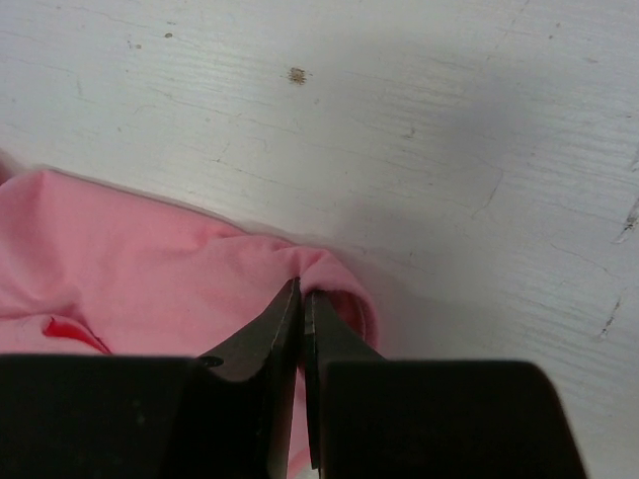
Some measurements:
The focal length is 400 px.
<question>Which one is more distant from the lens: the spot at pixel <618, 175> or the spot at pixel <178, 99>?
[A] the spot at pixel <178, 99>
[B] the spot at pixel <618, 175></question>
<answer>A</answer>
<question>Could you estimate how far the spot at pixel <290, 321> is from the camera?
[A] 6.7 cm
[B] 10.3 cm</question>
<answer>B</answer>
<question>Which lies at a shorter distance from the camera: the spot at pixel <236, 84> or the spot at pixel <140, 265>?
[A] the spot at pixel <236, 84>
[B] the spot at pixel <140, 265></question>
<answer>A</answer>
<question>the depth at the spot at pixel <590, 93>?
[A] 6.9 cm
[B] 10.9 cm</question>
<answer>B</answer>
